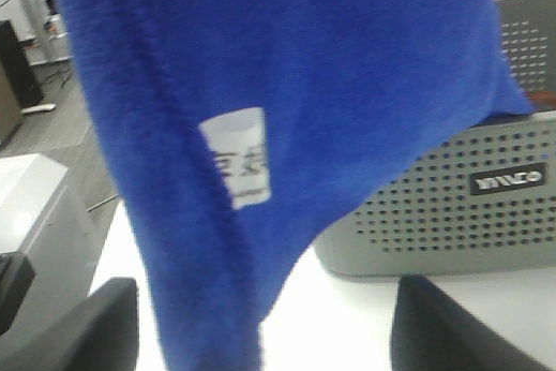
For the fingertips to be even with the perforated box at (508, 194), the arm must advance 288 mm.
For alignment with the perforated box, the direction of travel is right.
